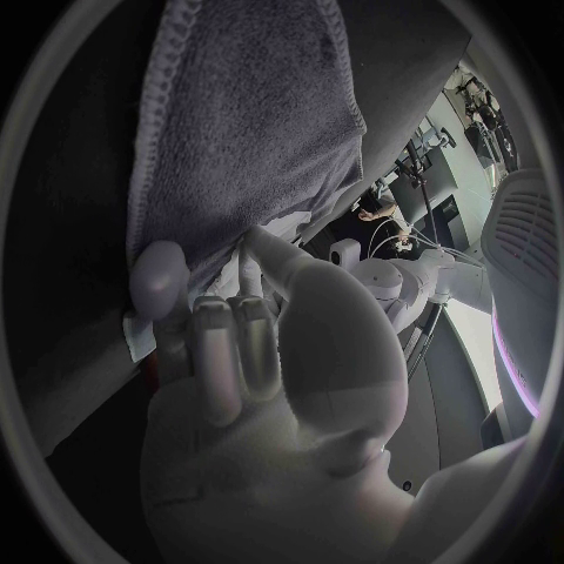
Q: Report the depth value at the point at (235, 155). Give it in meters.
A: 0.05
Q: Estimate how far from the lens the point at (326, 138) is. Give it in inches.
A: 3
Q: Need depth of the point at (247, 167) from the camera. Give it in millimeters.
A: 63
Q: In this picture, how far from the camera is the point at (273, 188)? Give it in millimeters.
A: 92
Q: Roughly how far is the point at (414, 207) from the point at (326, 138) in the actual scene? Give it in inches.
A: 53
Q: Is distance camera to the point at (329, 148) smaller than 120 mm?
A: yes
